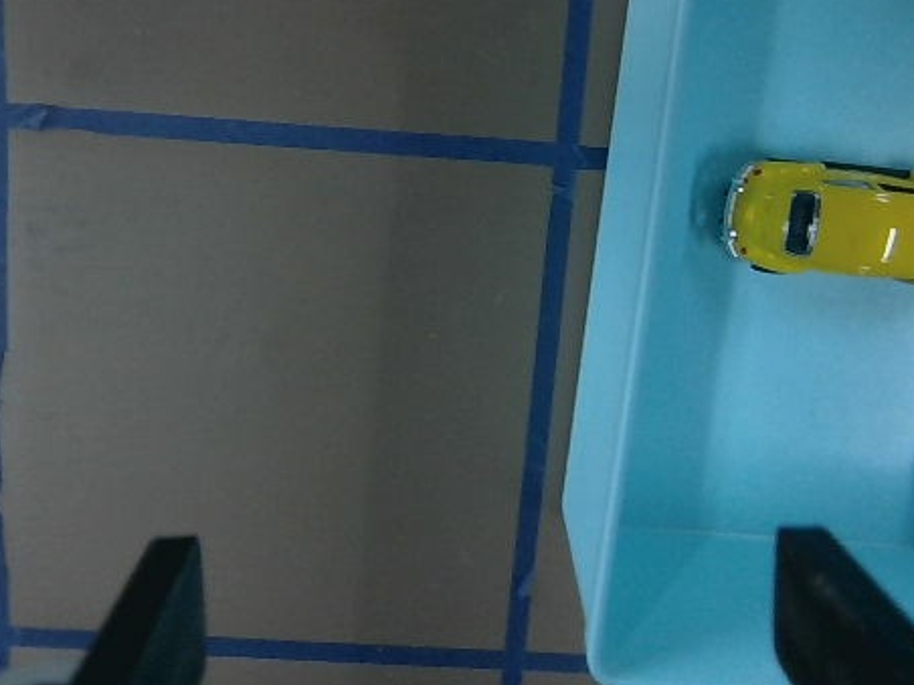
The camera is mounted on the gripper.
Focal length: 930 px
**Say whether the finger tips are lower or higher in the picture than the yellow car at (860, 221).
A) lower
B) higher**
A) lower

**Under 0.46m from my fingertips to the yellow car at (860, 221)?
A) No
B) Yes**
B) Yes

